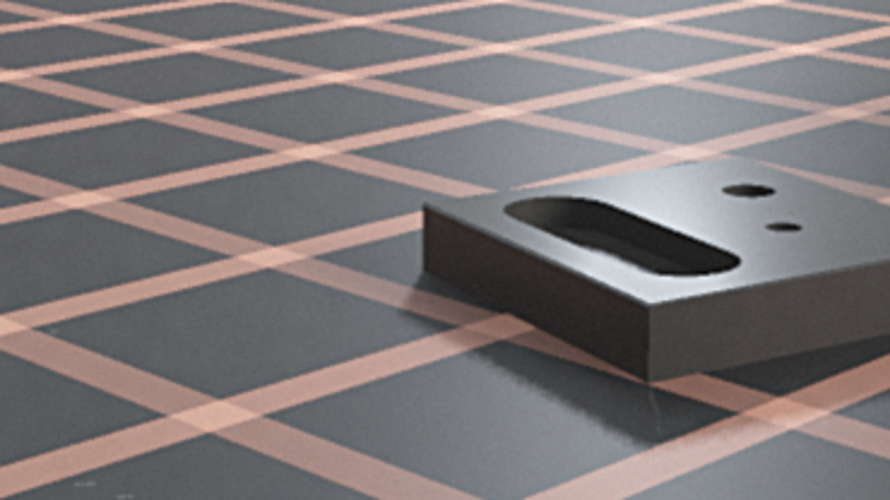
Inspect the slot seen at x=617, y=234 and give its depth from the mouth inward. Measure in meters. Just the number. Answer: 0.006
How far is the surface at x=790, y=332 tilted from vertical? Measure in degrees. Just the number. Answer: 0
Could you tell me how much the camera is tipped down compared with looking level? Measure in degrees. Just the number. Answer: 16
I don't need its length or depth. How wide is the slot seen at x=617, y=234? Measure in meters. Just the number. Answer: 0.019
